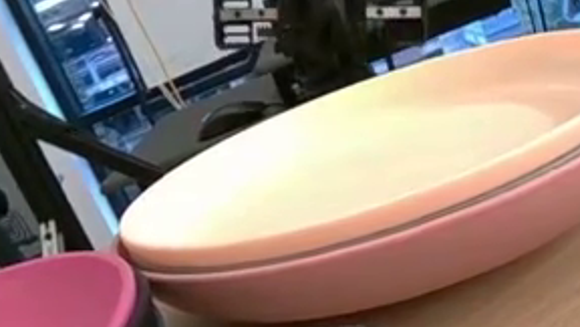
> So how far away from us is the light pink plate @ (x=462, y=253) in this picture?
6.1in
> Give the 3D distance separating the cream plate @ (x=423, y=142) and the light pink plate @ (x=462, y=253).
4.8in
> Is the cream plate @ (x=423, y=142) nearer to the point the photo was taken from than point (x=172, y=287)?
No
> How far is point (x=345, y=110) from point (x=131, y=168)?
19.3in
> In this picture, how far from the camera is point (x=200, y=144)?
44.0in
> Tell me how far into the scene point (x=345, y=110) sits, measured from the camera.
12.6in
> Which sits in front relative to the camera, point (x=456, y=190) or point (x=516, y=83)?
Point (x=456, y=190)
